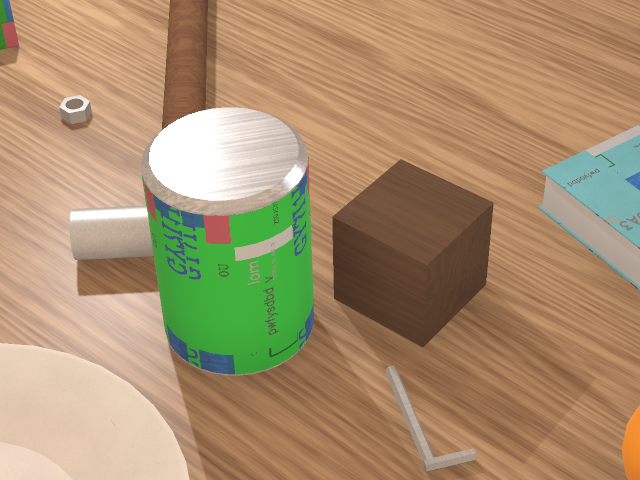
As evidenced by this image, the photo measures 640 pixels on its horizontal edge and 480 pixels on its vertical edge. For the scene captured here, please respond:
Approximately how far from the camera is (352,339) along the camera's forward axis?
24.73 inches

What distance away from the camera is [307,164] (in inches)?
22.12

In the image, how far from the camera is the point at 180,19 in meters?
0.799

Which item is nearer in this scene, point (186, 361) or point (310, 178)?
point (186, 361)

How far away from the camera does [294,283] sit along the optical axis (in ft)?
1.921

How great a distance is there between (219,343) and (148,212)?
71mm

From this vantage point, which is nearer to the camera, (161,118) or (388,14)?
(161,118)

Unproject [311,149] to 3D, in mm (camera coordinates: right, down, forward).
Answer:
(-5, -52, 740)

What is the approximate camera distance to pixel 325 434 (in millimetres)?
584

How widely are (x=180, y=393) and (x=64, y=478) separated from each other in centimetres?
7.0

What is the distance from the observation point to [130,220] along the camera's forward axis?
25.94 inches

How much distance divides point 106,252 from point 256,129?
0.133 m

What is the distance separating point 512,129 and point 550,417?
218 millimetres

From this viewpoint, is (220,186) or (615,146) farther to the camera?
(615,146)

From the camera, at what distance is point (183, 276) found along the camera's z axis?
1.872ft

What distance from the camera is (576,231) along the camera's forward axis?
26.69 inches

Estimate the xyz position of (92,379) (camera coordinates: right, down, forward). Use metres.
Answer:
(-0.104, 0.064, 0.586)
